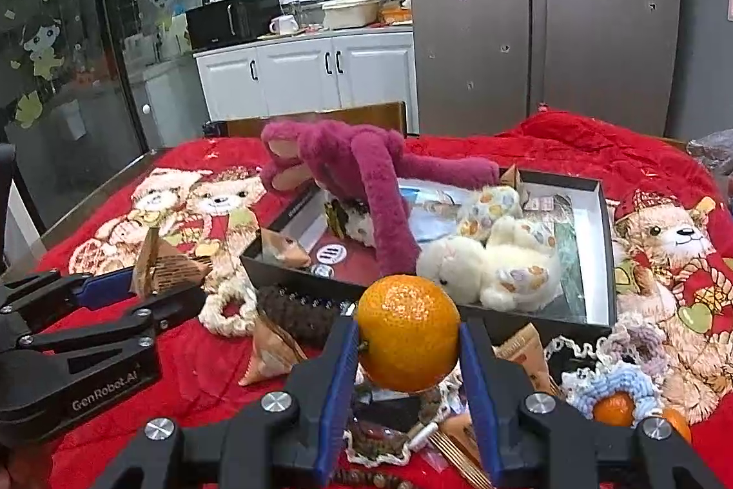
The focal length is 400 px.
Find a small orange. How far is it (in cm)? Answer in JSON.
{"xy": [613, 408], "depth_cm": 19.4}
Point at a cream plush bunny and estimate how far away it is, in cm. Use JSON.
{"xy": [509, 275], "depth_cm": 25.6}
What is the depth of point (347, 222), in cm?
38.8
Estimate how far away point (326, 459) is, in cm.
6.3
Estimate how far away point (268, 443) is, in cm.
6.1
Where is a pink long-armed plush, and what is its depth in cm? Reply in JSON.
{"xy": [355, 161], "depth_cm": 34.6}
